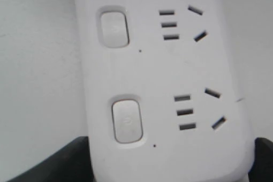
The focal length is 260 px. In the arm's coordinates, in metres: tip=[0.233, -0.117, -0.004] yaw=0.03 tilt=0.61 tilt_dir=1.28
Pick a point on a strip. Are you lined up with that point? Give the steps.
Strip: at (171, 77)
Where the gripper would land if it went straight down: (174, 168)
Error right in the picture ≈ -0.007 m
Error up in the picture ≈ 0.035 m
Picture right, in the arm's axes = (cos(yaw), sin(yaw)) = (cos(0.03), sin(0.03)) = (1.000, 0.030)
Picture up, in the arm's axes = (-sin(yaw), cos(yaw)) = (-0.030, 1.000)
Move = error right × picture right + error up × picture up = -0.007 × (1.000, 0.030) + 0.035 × (-0.030, 1.000) = (-0.008, 0.035) m
Goal = tip + move = (0.233, -0.117) + (-0.008, 0.035) = (0.225, -0.082) m
Length of the move = √((-0.008)² + 0.035²) = 0.036 m
Lined up (within 0.02 m)? 0.036 ≥ 0.02, so no
